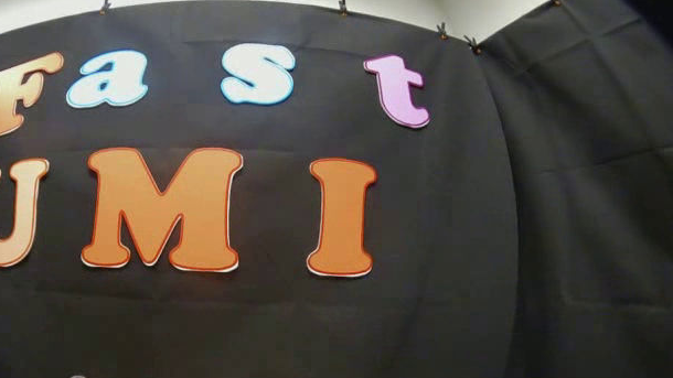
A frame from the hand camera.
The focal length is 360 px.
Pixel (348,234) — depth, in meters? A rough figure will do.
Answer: 0.83 meters
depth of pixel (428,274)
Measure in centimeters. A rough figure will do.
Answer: 87 centimeters
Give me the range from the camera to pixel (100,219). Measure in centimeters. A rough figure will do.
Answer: 69 centimeters
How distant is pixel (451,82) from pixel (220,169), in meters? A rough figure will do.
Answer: 0.79 meters
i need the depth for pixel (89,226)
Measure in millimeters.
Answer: 677 millimeters
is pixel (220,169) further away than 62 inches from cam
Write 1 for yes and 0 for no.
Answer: 0
